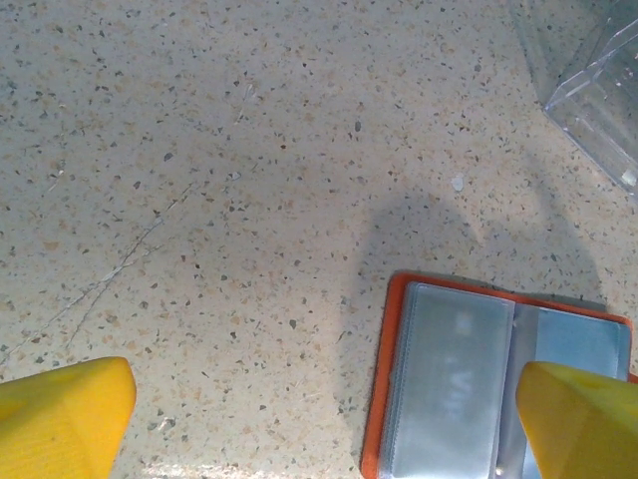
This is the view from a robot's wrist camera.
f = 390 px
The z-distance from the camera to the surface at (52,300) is 6.4 inches.
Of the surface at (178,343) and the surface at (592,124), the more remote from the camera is the surface at (592,124).
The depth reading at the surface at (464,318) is 7.6 inches.
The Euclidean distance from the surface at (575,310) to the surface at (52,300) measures 10.3 inches.
